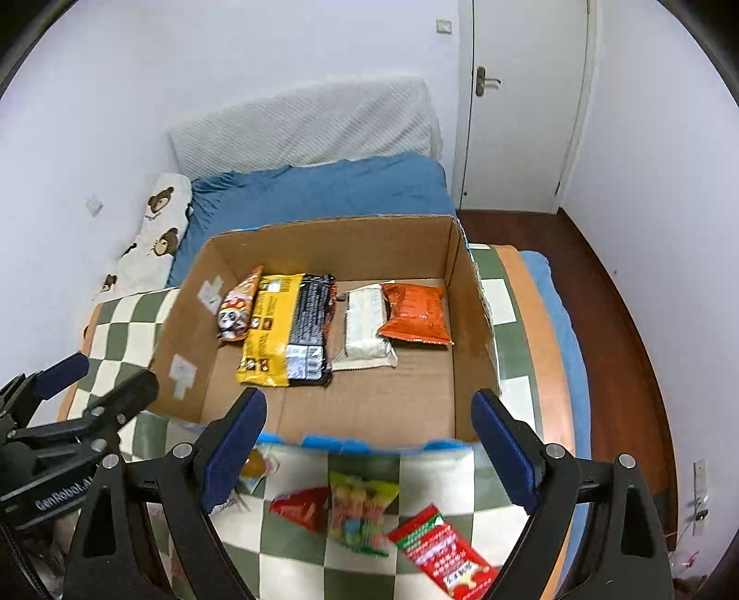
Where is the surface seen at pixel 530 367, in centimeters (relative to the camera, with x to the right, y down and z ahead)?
(19.3, 6.0, 28.8)

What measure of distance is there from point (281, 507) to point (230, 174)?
5.602 feet

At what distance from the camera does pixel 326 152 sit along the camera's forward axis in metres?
1.397

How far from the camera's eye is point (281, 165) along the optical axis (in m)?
1.431

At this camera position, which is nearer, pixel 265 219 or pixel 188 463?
pixel 188 463

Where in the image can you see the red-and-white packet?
(444,554)

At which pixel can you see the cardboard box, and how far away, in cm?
(324, 406), 30.0 cm

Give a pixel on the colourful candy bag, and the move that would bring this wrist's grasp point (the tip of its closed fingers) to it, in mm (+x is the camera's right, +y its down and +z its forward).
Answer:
[360, 513], offset (-6, 161, 104)

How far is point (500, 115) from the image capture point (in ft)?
4.121

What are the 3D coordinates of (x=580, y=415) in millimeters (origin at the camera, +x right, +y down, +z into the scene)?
(256, 118, 249)

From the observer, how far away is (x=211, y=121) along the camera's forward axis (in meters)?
1.151

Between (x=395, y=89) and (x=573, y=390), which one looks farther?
(x=395, y=89)

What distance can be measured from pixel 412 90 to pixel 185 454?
1.655 m

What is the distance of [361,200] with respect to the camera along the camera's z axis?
44.89 inches

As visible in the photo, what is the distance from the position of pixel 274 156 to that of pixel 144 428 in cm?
155.1

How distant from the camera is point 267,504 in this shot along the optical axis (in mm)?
249

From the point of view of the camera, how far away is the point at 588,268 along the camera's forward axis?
1.486m

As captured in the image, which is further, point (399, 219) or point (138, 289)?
point (138, 289)

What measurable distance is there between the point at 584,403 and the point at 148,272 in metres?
1.414

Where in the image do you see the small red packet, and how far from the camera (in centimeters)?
[303,506], 23.6 centimeters

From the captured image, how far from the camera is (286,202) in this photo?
1.193 meters
